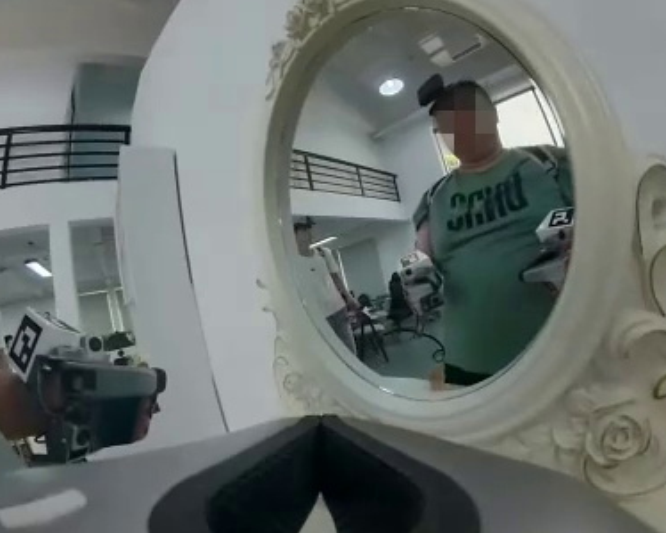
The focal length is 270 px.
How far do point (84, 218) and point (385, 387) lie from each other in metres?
3.57

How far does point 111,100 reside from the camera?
9.695 ft

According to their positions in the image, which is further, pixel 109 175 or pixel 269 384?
pixel 109 175

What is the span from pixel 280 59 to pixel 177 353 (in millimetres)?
1080

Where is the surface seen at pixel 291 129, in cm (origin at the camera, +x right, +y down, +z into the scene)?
(-7.8, -26.4, 48.6)

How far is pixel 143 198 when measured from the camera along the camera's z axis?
1007mm

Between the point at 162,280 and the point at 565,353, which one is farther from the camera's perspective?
the point at 162,280

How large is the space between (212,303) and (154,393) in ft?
2.53

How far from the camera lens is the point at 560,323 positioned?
0.695ft

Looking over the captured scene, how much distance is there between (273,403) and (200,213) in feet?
2.33

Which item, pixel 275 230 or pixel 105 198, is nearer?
pixel 275 230

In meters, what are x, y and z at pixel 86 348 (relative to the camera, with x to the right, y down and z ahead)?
(-0.278, 0.089, 0.229)

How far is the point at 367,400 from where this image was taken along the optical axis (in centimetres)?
38.2

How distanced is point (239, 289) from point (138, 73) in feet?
16.05

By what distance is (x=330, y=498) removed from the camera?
0.09 m

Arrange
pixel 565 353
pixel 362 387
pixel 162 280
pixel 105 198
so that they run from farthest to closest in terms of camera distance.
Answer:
1. pixel 105 198
2. pixel 162 280
3. pixel 362 387
4. pixel 565 353

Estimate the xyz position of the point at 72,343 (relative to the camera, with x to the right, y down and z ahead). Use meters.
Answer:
(-0.289, 0.081, 0.218)

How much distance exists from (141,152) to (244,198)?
2.765 ft

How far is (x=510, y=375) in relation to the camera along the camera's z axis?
0.25 meters

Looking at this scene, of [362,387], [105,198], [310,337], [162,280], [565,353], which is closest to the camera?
[565,353]

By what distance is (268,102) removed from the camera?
45.4 cm

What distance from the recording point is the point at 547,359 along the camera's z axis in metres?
0.21

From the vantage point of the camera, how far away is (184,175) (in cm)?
104.7
